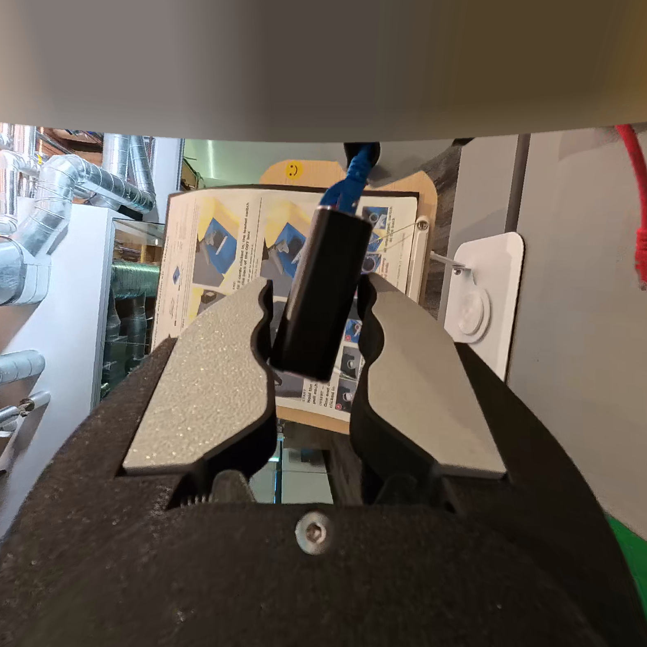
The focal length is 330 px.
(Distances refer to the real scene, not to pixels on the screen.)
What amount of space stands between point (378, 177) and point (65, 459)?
0.134m

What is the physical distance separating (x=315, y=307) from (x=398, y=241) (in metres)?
0.310

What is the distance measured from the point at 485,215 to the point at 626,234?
0.225m

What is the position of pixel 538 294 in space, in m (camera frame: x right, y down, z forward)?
(0.246, -0.036, 0.380)

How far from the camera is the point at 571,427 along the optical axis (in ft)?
1.075

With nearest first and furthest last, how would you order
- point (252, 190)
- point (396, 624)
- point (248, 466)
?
point (396, 624)
point (248, 466)
point (252, 190)

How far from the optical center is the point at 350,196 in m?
0.122

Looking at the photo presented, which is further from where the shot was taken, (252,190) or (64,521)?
(252,190)

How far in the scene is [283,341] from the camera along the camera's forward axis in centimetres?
11.0

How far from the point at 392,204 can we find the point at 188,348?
35.8 centimetres

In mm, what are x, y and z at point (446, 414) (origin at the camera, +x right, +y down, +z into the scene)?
(27, 19, 74)

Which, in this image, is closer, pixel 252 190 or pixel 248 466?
pixel 248 466

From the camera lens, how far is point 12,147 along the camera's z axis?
223.9 cm

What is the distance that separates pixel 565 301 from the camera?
342 mm

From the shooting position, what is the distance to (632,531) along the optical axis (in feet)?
0.879

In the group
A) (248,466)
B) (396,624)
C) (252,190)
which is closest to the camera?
(396,624)

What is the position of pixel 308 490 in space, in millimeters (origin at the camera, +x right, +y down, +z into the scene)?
(-213, 2306, 4830)

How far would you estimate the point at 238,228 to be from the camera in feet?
1.463

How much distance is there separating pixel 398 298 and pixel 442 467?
5.9 cm

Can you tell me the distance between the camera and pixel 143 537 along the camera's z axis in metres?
0.051

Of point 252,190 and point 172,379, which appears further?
point 252,190

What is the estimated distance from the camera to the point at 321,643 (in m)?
0.042

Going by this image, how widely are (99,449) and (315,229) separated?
8.3 cm
